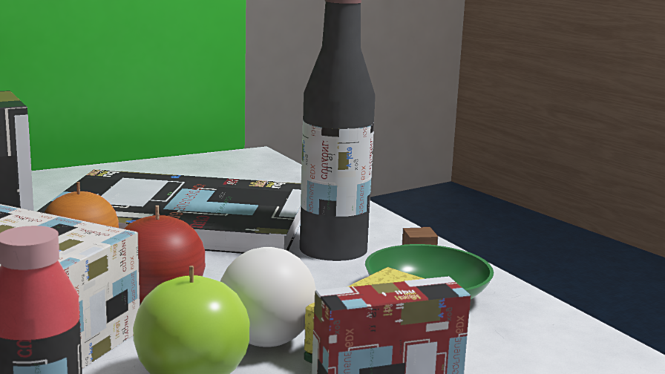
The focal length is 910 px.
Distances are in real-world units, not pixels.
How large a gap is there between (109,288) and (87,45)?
0.564m

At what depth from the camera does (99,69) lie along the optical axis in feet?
3.602

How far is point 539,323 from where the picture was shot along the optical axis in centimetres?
66.8

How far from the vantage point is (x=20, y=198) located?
0.704 metres

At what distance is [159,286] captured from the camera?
55.7 cm

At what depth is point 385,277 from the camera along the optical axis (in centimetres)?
63.8

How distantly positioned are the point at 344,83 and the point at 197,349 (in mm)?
286

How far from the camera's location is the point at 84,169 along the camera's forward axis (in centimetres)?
101.1

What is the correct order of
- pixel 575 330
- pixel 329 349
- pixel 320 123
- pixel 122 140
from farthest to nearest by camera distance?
pixel 122 140
pixel 320 123
pixel 575 330
pixel 329 349

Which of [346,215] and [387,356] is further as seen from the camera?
[346,215]

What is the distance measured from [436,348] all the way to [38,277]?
0.226 m

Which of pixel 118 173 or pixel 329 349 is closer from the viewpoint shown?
pixel 329 349

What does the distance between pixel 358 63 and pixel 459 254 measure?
6.89 inches

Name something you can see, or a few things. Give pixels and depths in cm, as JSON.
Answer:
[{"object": "ball", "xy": [272, 293], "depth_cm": 58.3}, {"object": "book", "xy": [204, 205], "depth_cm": 83.9}, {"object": "bottle", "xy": [337, 142], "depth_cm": 74.3}]

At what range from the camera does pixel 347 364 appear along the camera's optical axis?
515mm

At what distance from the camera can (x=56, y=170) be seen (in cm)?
100.4

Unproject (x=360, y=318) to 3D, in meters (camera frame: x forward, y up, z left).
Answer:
(0.509, -0.074, -0.016)

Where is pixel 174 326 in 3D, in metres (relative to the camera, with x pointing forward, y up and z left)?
(0.529, -0.081, 0.091)
